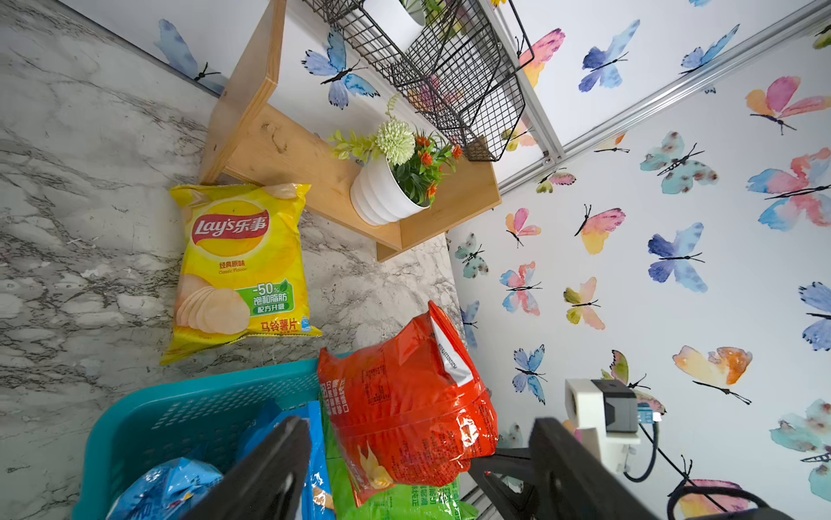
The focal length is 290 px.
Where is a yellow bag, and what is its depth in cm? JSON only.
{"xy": [240, 295], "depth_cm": 32.5}
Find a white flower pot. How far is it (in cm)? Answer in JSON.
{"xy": [382, 204], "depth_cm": 50.1}
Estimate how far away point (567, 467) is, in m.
0.072
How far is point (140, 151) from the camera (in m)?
0.369
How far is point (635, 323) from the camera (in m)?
0.691
